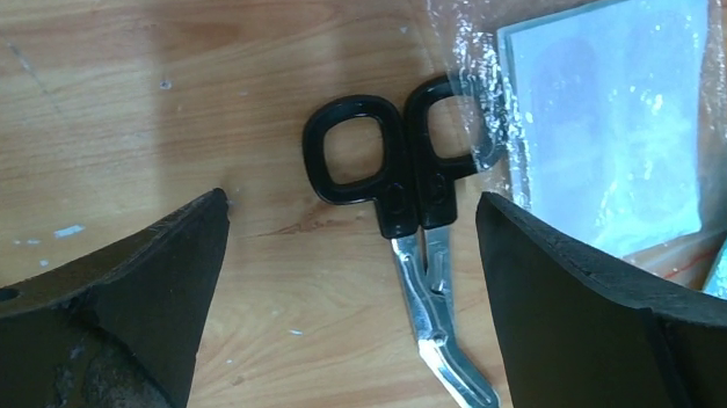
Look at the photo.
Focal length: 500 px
In this wrist-cam shot, is the scissors on the left or the right side of the fingers? Format: JSON
Answer:
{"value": "right"}
How far is the scissors in front of your fingers, counting only the gripper's forward direction (centimeters)? Format: JSON
Answer:
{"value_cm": 0.7}
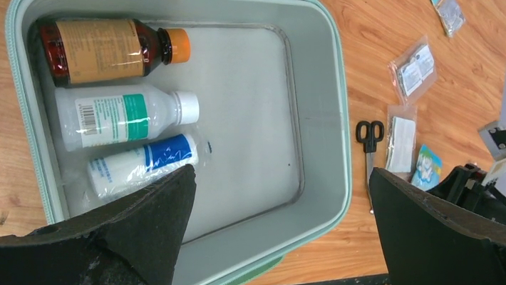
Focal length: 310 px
In this wrist-cam shot, is the white bottle at <116, 114> on the left or the right side of the fingers? Format: JSON
Answer:
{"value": "left"}
How far is the scissors in front of your fingers, counting only the gripper's forward direction (centimeters)? Format: JSON
Answer:
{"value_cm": 22.1}
